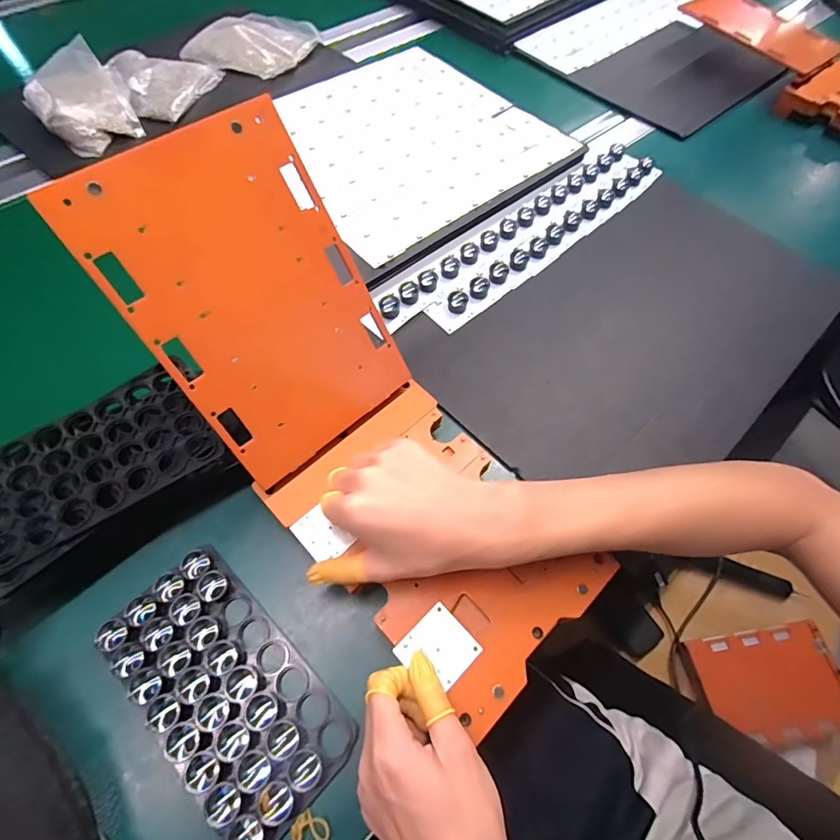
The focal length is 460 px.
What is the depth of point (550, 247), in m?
0.555
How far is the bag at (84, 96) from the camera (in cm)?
64.0
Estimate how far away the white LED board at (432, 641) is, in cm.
32.7
